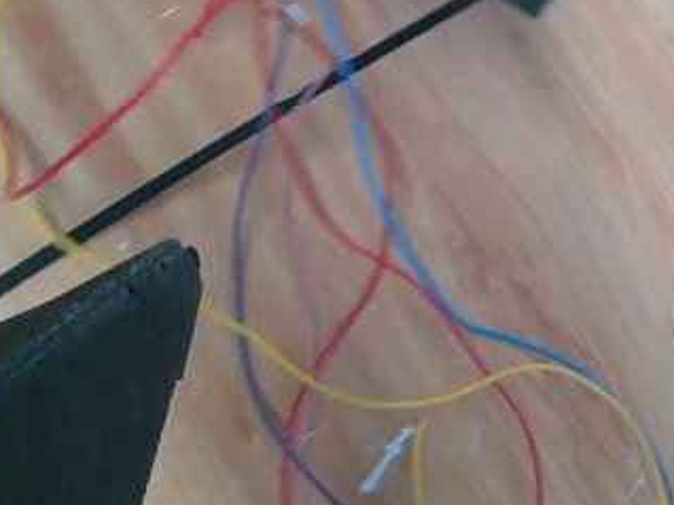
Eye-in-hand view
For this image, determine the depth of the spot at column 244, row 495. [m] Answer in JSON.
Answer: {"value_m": 0.251}
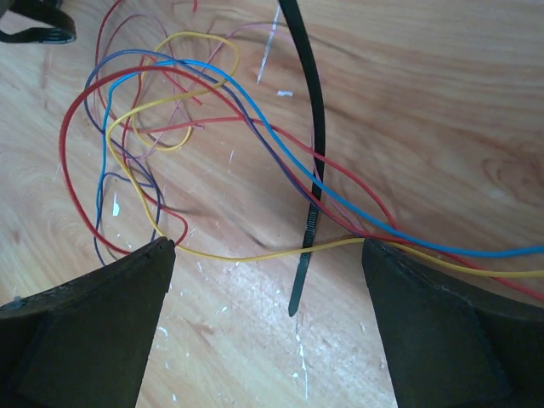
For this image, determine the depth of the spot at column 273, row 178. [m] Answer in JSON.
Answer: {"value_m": 0.179}
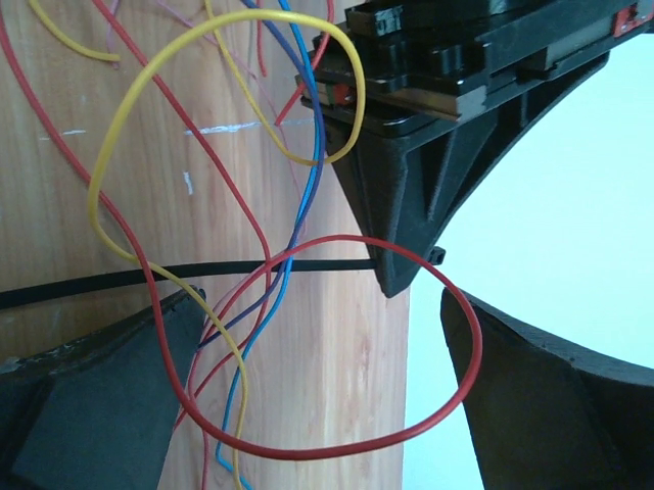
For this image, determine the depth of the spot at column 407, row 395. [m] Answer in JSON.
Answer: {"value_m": 0.530}
